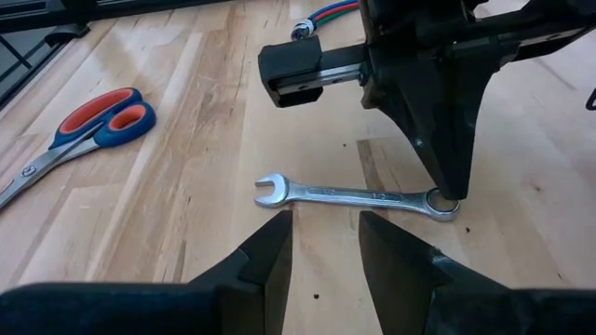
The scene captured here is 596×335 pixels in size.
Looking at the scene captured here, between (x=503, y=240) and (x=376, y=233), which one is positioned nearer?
(x=376, y=233)

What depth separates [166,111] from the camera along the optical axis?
0.929 ft

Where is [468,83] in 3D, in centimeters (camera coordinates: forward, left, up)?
(15.4, -8.7, 4.4)

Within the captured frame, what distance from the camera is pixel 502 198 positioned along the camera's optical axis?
18.6 centimetres

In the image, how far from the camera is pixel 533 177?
0.193 meters

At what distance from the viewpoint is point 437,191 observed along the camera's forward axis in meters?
0.189

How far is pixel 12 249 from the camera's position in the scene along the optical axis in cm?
20.0

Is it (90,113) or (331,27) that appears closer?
(90,113)

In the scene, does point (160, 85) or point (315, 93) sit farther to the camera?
point (160, 85)

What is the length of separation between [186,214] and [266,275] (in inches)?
6.33

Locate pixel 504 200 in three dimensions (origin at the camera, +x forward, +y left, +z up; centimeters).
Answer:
(18.5, -12.7, -2.0)

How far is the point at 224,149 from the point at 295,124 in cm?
6.1

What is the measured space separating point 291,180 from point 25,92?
13.66 inches

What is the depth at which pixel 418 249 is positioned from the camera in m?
0.074

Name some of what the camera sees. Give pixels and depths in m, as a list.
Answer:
- flat silver wrench (354, 194): 0.196 m

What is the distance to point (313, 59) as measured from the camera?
0.519 ft

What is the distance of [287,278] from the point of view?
8.6cm

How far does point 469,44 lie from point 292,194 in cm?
13.0
